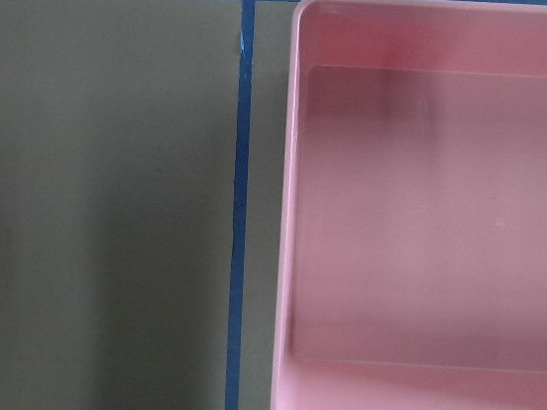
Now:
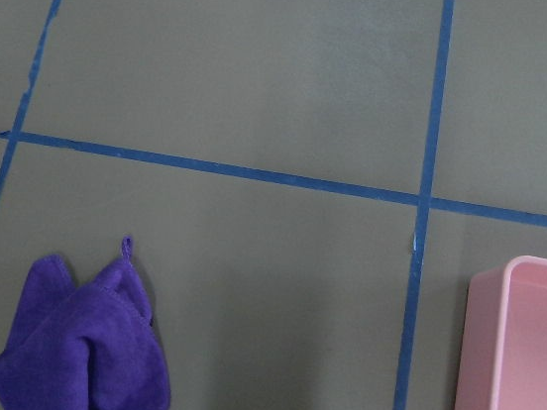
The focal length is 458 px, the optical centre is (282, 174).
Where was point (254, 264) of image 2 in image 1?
[65, 91]
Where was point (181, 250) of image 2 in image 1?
out of view
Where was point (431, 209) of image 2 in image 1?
[257, 1]
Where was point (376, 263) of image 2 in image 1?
[201, 71]
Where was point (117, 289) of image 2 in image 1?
out of view
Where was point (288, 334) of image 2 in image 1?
[113, 161]
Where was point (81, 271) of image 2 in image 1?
out of view
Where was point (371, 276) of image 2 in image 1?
[197, 86]
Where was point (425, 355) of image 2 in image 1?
[263, 160]
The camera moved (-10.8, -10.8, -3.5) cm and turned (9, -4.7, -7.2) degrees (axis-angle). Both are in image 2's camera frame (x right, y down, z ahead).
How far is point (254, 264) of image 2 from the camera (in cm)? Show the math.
Same point in image 1: (65, 91)
Lens distortion: small
Without the rotation = (65, 91) rotated by (-9, 4.7, 7.2) degrees = (120, 142)
Shift in x = 120 - 254 = -134 px
Pixels from centre = 120 - 282 = -162 px
Depth = (focal length * move right - pixels from centre * move ahead) / shift = (458 * (-10.8) - (-162) * (-3.5)) / (-134) = (-4946.4 - 567) / (-134) = -5513.4 / (-134) = 41.1 cm
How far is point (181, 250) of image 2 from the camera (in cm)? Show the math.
Same point in image 1: out of view, so can't triangulate
Estimated depth ~ 42.3 cm
